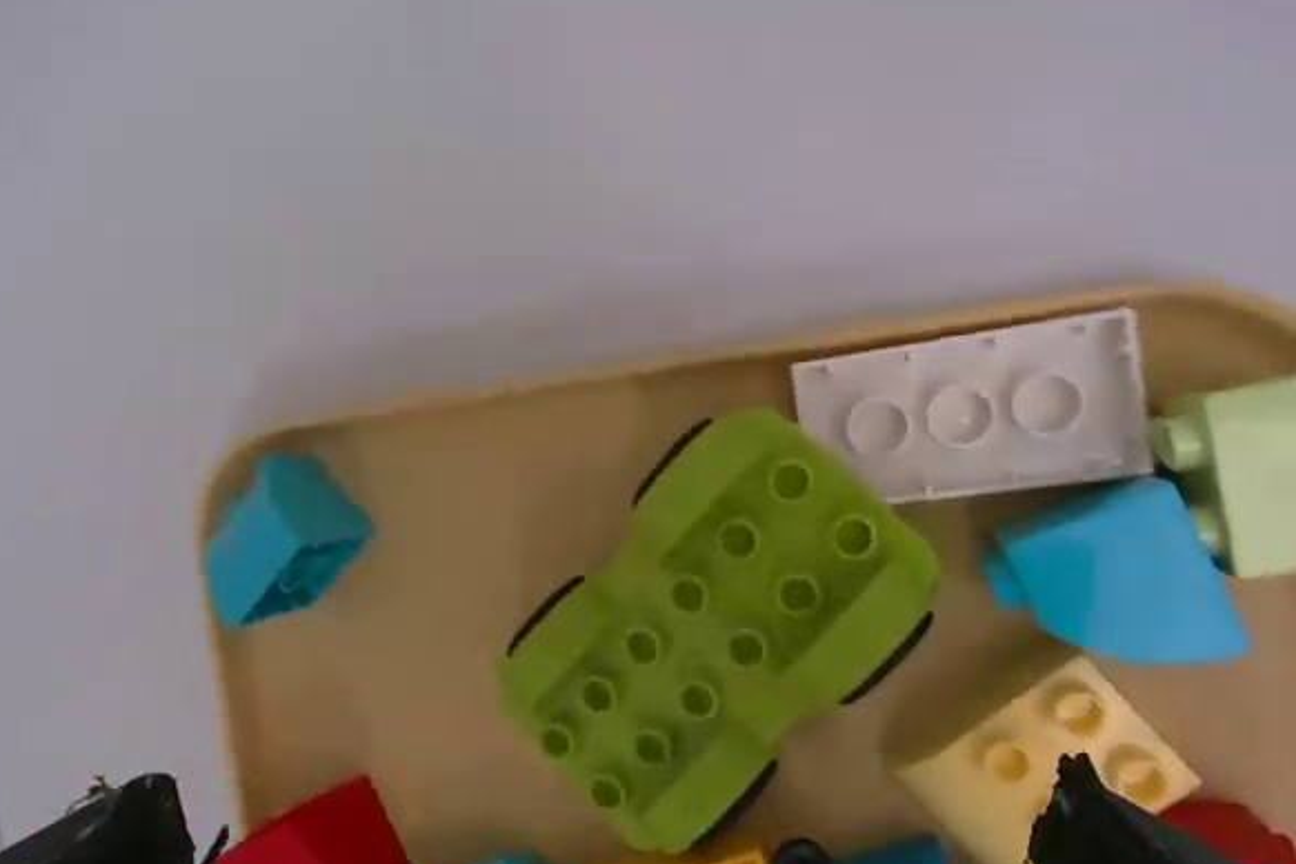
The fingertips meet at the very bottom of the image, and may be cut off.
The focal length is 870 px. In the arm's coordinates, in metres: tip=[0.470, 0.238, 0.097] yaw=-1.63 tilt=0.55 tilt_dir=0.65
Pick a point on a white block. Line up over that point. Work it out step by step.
White block: at (1025, 405)
Spot straight below the gripper: (771, 660)
Offset right in the image ≈ 0.048 m
Offset up in the image ≈ 0.051 m
Image right, in the arm's axes = (cos(yaw), sin(yaw)) = (cos(-1.63), sin(-1.63)) = (-0.059, -0.998)
Image up, in the arm's axes = (-sin(yaw), cos(yaw)) = (0.998, -0.059)
Move = offset right × image right + offset up × image up = 0.048 × (-0.059, -0.998) + 0.051 × (0.998, -0.059) = (0.048, -0.051) m
Goal = tip + move = (0.470, 0.238) + (0.048, -0.051) = (0.518, 0.187) m
Distance to move = √(0.048² + (-0.051)²) = 0.070 m
Lined up before the move (within 0.02 m)? 0.070 ≥ 0.02, so no
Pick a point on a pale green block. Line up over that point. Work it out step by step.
Pale green block: at (1230, 443)
Spot straight below the gripper: (771, 660)
Offset right in the image ≈ 0.079 m
Offset up in the image ≈ 0.043 m
Image right, in the arm's axes = (cos(yaw), sin(yaw)) = (cos(-1.63), sin(-1.63)) = (-0.059, -0.998)
Image up, in the arm's axes = (-sin(yaw), cos(yaw)) = (0.998, -0.059)
Move = offset right × image right + offset up × image up = 0.079 × (-0.059, -0.998) + 0.043 × (0.998, -0.059) = (0.038, -0.081) m
Goal = tip + move = (0.470, 0.238) + (0.038, -0.081) = (0.508, 0.157) m
Distance to move = √(0.038² + (-0.081)²) = 0.089 m
Lined up before the move (within 0.02 m)? 0.089 ≥ 0.02, so no
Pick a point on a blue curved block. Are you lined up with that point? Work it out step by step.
Blue curved block: at (1114, 571)
Spot straight below the gripper: (771, 660)
Offset right in the image ≈ 0.061 m
Offset up in the image ≈ 0.021 m
Image right, in the arm's axes = (cos(yaw), sin(yaw)) = (cos(-1.63), sin(-1.63)) = (-0.059, -0.998)
Image up, in the arm's axes = (-sin(yaw), cos(yaw)) = (0.998, -0.059)
Move = offset right × image right + offset up × image up = 0.061 × (-0.059, -0.998) + 0.021 × (0.998, -0.059) = (0.017, -0.062) m
Goal = tip + move = (0.470, 0.238) + (0.017, -0.062) = (0.487, 0.176) m
Distance to move = √(0.017² + (-0.062)²) = 0.064 m
Lined up (within 0.02 m)? 0.064 ≥ 0.02, so no
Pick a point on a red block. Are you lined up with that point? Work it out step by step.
Red block: at (330, 854)
Spot straight below the gripper: (771, 660)
Offset right in the image ≈ -0.115 m
Offset up in the image ≈ -0.060 m
Image right, in the arm's axes = (cos(yaw), sin(yaw)) = (cos(-1.63), sin(-1.63)) = (-0.059, -0.998)
Image up, in the arm's axes = (-sin(yaw), cos(yaw)) = (0.998, -0.059)
Move = offset right × image right + offset up × image up = -0.115 × (-0.059, -0.998) + (-0.060) × (0.998, -0.059) = (-0.053, 0.118) m
Goal = tip + move = (0.470, 0.238) + (-0.053, 0.118) = (0.417, 0.356) m
Distance to move = √((-0.053)² + 0.118²) = 0.129 m
Lined up (within 0.02 m)? 0.129 ≥ 0.02, so no
